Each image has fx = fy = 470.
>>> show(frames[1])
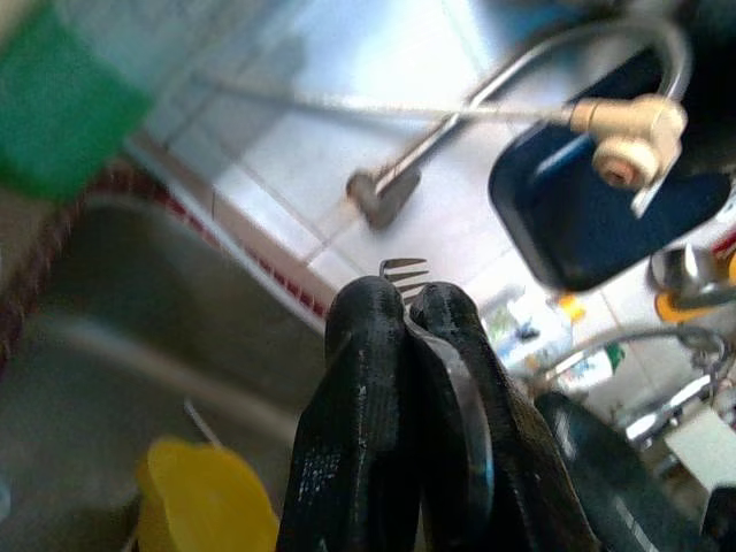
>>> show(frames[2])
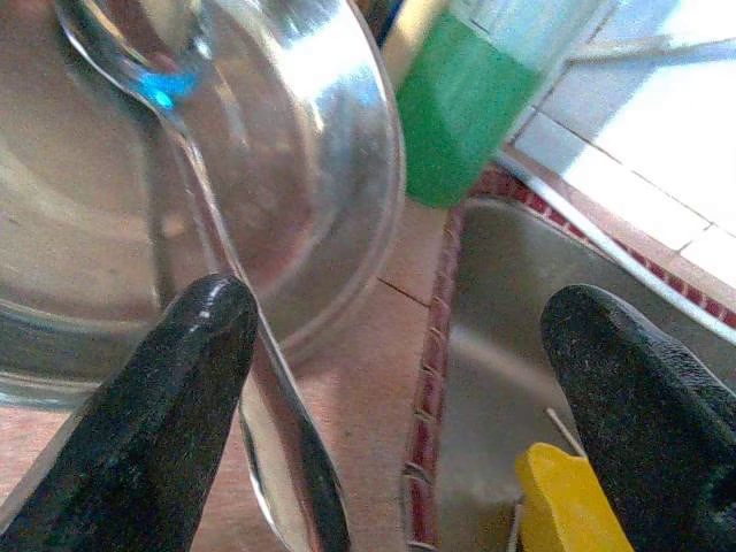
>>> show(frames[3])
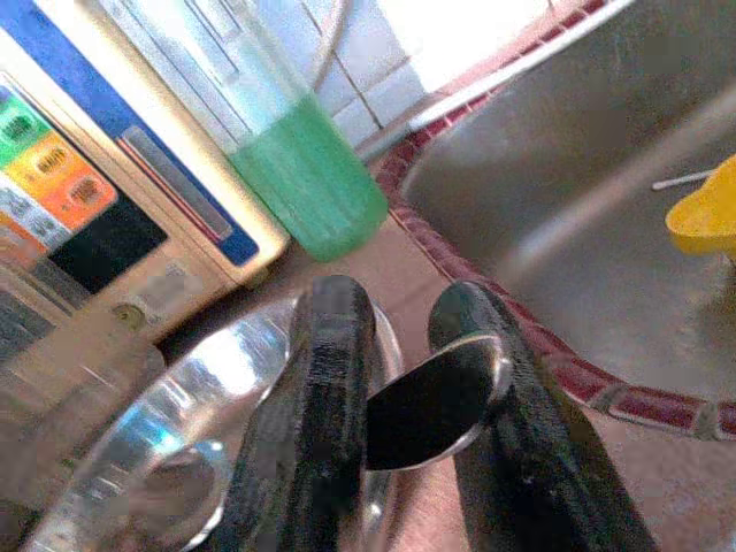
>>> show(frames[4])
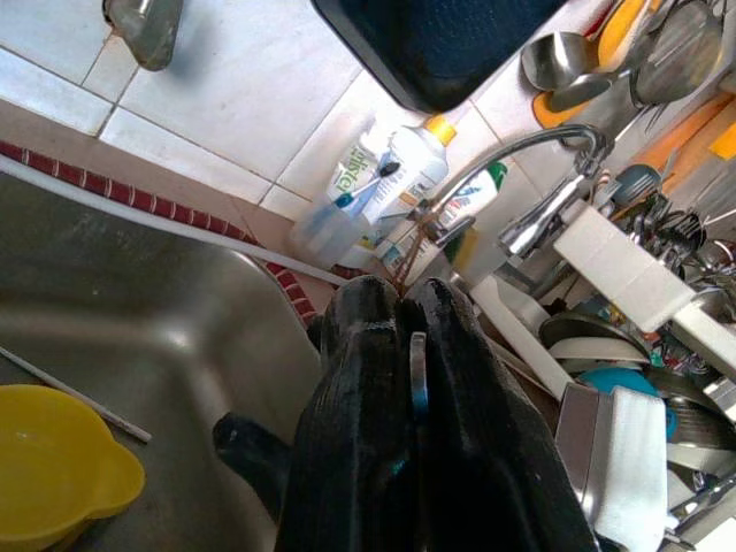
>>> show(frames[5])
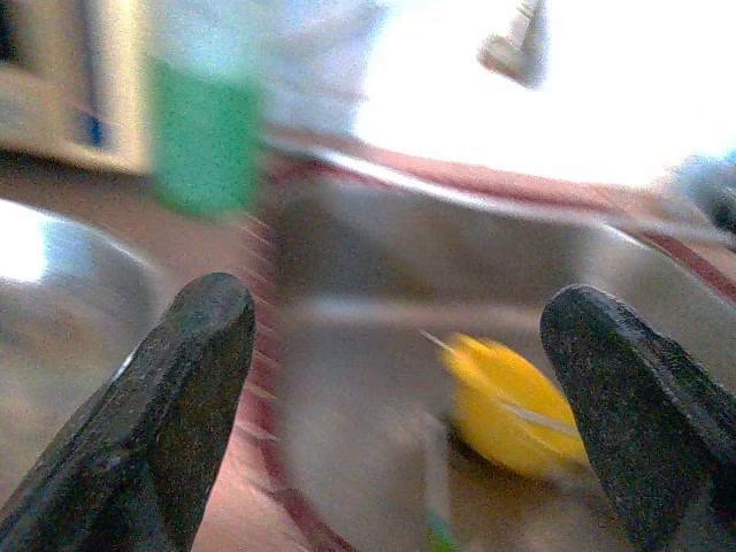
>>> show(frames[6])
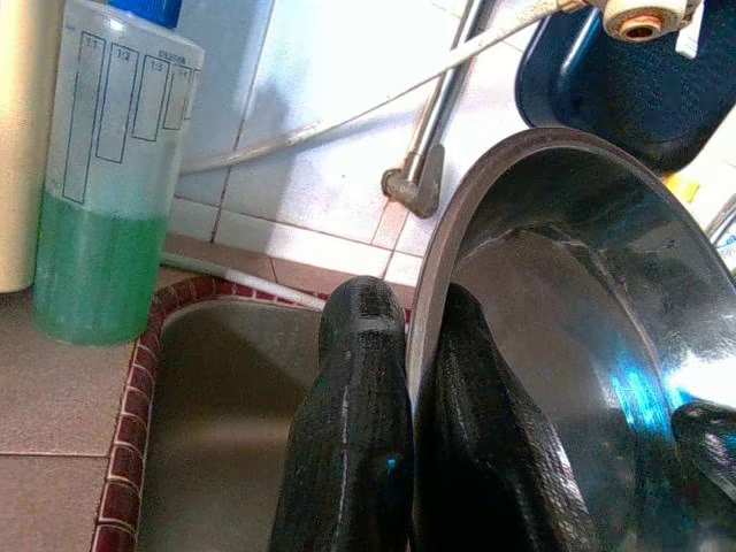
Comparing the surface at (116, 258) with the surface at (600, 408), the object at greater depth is the surface at (116, 258).
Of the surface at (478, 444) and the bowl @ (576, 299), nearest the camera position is the surface at (478, 444).
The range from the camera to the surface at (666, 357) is 7.1 in.
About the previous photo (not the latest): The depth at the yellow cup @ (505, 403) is 13.8 in.
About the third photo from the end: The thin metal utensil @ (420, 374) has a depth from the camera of 2.8 in.
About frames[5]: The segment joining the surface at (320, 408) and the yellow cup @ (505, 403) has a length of 5.6 in.
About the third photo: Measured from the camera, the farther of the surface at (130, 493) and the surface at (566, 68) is the surface at (566, 68).
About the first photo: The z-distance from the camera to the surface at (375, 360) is 2.7 in.
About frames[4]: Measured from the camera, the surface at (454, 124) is 25.3 in away.
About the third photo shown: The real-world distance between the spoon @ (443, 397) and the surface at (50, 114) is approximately 9.3 in.
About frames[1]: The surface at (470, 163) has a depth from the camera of 20.1 in.
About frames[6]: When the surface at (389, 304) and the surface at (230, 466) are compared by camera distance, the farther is the surface at (230, 466).
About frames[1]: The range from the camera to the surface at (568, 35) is 17.0 in.
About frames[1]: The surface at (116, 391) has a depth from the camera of 15.1 in.
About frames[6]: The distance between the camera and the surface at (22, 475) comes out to 7.1 in.
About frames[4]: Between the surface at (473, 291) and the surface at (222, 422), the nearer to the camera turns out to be the surface at (222, 422).
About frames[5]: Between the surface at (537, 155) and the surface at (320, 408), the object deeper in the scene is the surface at (537, 155).
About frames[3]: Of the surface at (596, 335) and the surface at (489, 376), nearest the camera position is the surface at (489, 376).
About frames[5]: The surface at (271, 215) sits 12.7 in from the camera.
